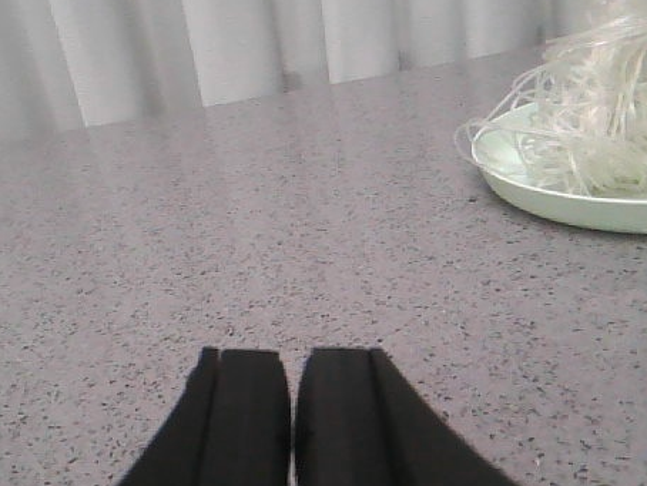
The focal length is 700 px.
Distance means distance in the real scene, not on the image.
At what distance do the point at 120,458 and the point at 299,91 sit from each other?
19.78 inches

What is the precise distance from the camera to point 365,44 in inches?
26.86

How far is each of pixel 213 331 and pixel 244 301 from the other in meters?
0.03

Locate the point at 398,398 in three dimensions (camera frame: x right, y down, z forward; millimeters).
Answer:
(10, 21, 97)

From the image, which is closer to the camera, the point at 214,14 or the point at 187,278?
the point at 187,278

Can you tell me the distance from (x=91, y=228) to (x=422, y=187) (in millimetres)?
207

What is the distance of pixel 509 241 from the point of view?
0.33 meters

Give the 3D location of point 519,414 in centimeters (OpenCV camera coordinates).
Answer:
(6.1, 5.4, 22.4)

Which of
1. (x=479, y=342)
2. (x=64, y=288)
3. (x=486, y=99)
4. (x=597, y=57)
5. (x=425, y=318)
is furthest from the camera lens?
(x=486, y=99)

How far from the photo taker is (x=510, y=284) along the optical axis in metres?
0.30

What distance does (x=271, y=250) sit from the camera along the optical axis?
1.195 ft

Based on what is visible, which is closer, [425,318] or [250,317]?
[425,318]

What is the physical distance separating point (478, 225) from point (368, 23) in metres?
0.38

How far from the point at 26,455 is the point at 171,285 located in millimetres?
118

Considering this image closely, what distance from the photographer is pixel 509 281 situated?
29.8 centimetres

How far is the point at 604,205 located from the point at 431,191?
0.11 metres

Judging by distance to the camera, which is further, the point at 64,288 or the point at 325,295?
the point at 64,288

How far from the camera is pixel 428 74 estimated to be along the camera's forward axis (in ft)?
2.15

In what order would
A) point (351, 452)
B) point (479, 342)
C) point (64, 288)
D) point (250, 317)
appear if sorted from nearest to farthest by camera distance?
point (351, 452) < point (479, 342) < point (250, 317) < point (64, 288)

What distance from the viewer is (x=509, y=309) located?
27.8 centimetres

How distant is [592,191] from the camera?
0.35 meters

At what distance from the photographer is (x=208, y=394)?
9.9 cm

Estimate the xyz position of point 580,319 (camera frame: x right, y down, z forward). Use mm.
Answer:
(95, 28, 265)
